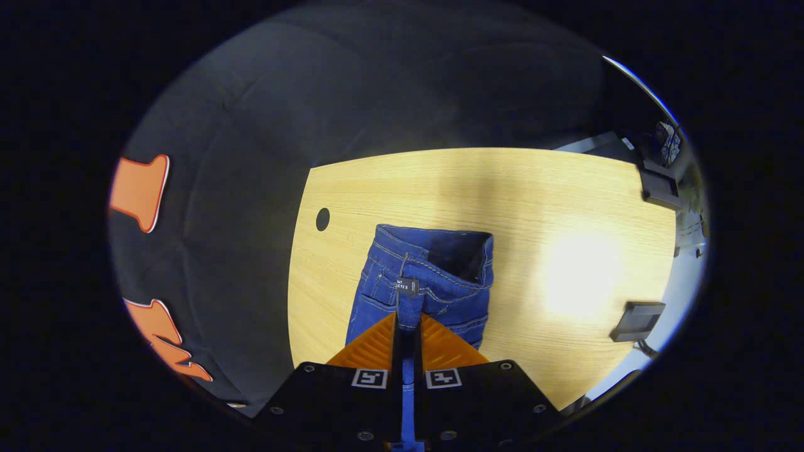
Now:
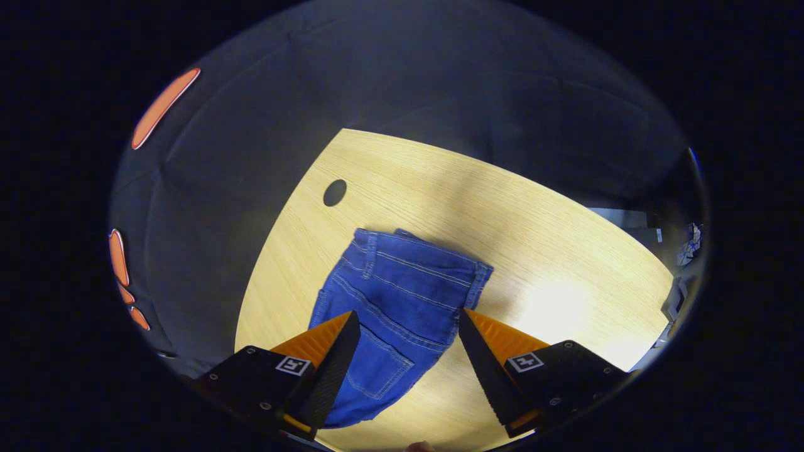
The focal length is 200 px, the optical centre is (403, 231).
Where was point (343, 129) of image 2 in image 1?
[311, 169]
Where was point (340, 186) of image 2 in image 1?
[324, 213]
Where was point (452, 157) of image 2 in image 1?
[391, 159]
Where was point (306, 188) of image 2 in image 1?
[302, 225]
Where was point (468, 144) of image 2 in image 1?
[419, 140]
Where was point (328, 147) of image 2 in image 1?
[307, 188]
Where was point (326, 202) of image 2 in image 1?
[319, 228]
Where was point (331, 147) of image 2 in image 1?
[309, 187]
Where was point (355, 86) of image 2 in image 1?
[303, 133]
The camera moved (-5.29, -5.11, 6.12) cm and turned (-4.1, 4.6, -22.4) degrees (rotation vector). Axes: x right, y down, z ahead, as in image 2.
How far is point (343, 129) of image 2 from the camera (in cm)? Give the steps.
Match in image 1: (311, 169)
Lens distortion: too large to triangulate
Depth: about 39.8 cm
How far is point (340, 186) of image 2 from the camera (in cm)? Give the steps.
Match in image 1: (324, 213)
Lens distortion: too large to triangulate
Depth: about 32.7 cm
